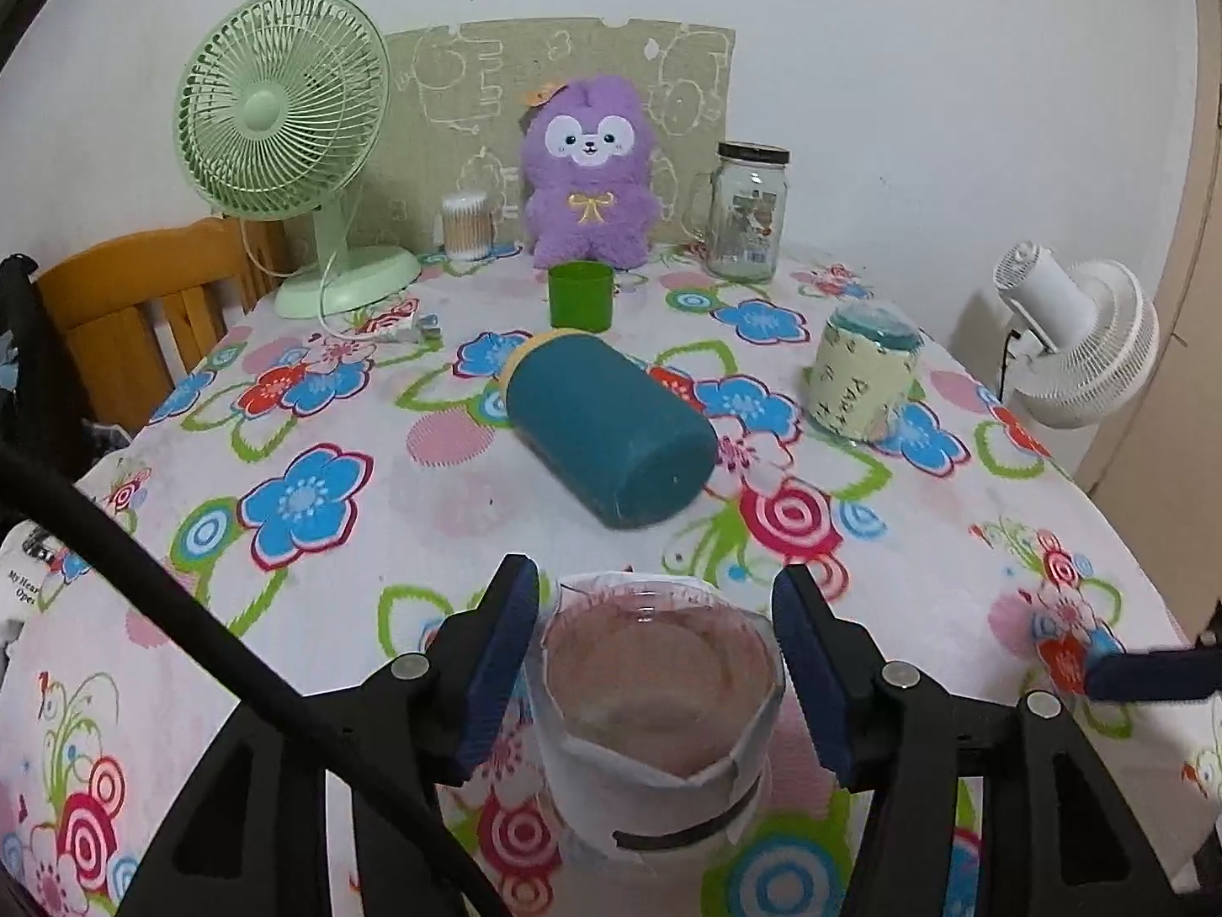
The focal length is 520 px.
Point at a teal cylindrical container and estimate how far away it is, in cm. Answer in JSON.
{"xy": [622, 443], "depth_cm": 21.6}
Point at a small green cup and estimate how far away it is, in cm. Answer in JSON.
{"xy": [580, 287], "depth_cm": 37.6}
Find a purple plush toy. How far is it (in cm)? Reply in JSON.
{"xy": [589, 142], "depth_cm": 46.6}
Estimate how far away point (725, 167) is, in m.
0.463
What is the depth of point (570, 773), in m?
0.094
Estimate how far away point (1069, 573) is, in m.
0.215
